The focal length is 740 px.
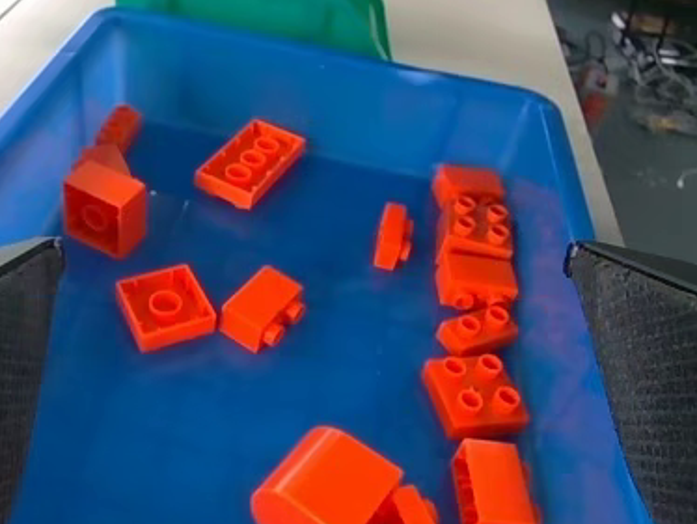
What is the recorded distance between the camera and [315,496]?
0.212 metres

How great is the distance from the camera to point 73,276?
0.284 metres

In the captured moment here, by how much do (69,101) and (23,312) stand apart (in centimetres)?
25.1

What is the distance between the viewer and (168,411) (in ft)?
0.827

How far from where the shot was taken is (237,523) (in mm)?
230

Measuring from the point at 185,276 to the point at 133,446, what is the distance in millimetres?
72

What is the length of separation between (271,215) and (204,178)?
35 millimetres

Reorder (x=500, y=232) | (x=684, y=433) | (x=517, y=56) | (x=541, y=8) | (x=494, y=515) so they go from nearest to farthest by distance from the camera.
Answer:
(x=684, y=433) → (x=494, y=515) → (x=500, y=232) → (x=517, y=56) → (x=541, y=8)

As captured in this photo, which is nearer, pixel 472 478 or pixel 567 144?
pixel 472 478

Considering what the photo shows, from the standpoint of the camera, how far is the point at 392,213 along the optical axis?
33.4cm

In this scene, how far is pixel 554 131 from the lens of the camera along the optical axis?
34.3 cm

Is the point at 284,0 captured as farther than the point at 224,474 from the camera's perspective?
Yes

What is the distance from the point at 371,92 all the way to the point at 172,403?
18.6 centimetres

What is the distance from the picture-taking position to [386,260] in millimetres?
324

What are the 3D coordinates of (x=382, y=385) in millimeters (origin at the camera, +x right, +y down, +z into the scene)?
(12, 45, 281)

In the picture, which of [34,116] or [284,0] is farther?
[284,0]

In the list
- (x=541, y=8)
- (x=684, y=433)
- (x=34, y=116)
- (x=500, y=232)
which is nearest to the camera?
(x=684, y=433)

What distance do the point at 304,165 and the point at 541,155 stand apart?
113mm

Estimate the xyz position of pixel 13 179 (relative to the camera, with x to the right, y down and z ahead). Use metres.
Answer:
(-0.126, -0.031, 0.264)

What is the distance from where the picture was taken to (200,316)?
0.910 feet

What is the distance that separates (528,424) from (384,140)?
0.540 feet

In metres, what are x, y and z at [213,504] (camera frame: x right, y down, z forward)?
(-0.043, 0.076, 0.232)

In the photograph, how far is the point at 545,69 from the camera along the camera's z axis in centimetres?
54.5
